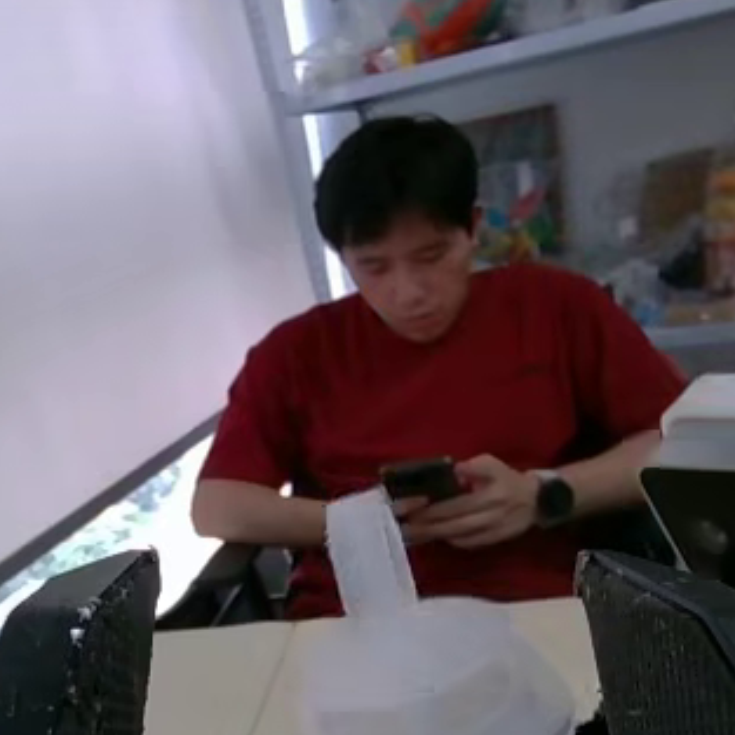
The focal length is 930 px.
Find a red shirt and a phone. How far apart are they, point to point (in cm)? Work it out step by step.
Red shirt: pixel (543, 376), depth ≈ 111.7 cm
Phone: pixel (428, 480), depth ≈ 94.1 cm
Offset across the image ≈ 21.2 cm
Depth offset = 111.7 - 94.1 = 17.6 cm
Distance = √(offset across the image² + depth offset²) = √(21.2² + 17.6²) = 27.6 cm
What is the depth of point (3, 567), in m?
1.124
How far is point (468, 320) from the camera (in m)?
1.143
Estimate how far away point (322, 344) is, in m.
1.192
